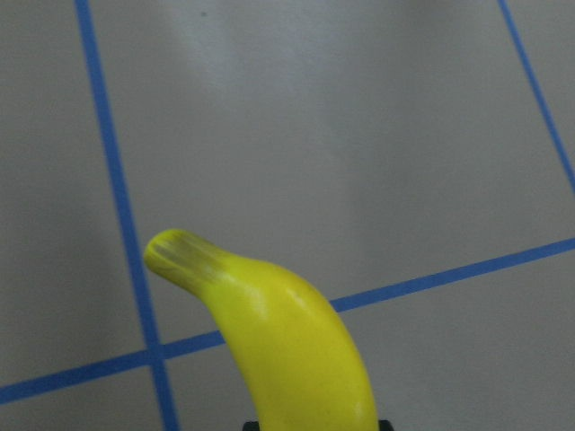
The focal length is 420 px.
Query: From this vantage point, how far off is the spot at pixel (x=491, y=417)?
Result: 32.5cm
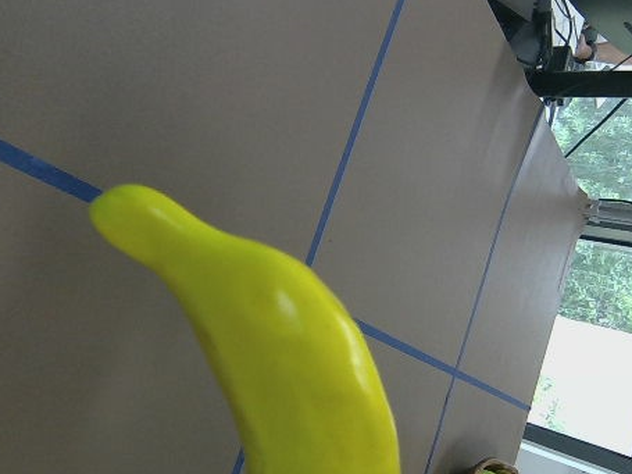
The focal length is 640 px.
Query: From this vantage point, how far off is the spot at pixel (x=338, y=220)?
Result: 57.6cm
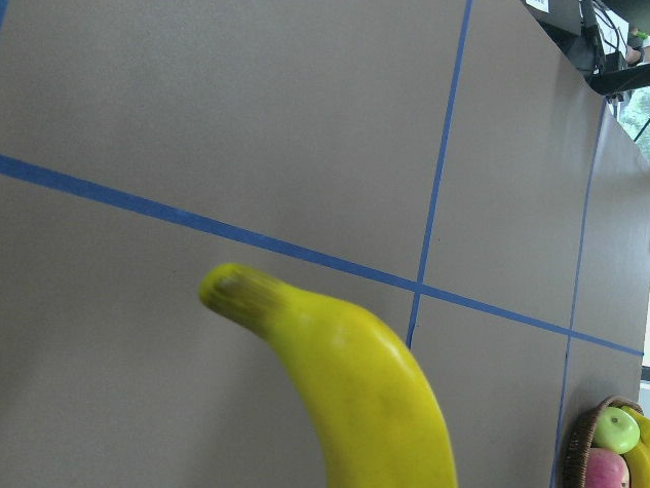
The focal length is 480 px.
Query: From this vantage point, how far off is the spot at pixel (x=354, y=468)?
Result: 13.3cm
